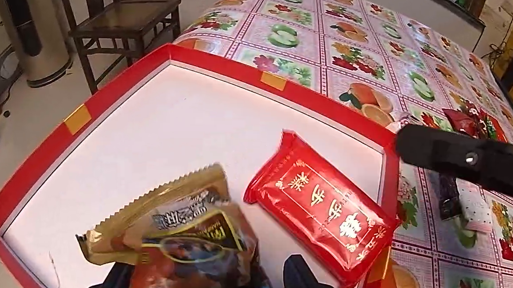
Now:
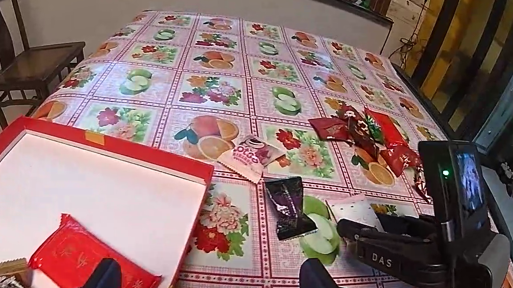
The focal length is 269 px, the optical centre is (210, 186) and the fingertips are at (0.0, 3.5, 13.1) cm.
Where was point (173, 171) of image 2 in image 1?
[352, 132]
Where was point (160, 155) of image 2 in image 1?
[343, 112]
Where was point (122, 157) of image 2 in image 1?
[301, 108]
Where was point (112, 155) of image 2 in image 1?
[290, 104]
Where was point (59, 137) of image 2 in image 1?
[221, 73]
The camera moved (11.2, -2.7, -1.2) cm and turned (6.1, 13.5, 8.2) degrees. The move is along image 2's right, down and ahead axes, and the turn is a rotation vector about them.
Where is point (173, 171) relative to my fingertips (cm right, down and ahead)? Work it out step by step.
Same point in image 1: (352, 132)
Lens distortion: too large to triangulate
Depth ≈ 26.8 cm
Right of the camera = (x − centre x) × depth ÷ focal length = (173 − 210) × 26.8 ÷ 269 = -3.7 cm
Down from the camera = (y − centre y) × depth ÷ focal length = (171 − 186) × 26.8 ÷ 269 = -1.5 cm
Offset = (right, down, depth) − fingertips = (-3.7, -1.5, 26.8) − (0.0, 3.5, 13.1) = (-3.7, -5.0, 13.7) cm
Between the fingers? no
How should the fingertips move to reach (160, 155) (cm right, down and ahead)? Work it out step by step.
Same point in image 1: (343, 112)
Lens distortion: too large to triangulate
Depth ≈ 26.1 cm
Right of the camera = (x − centre x) × depth ÷ focal length = (160 − 210) × 26.1 ÷ 269 = -4.9 cm
Down from the camera = (y − centre y) × depth ÷ focal length = (155 − 186) × 26.1 ÷ 269 = -3.0 cm
Offset = (right, down, depth) − fingertips = (-4.9, -3.0, 26.1) − (0.0, 3.5, 13.1) = (-4.9, -6.5, 13.0) cm
Between the fingers? no
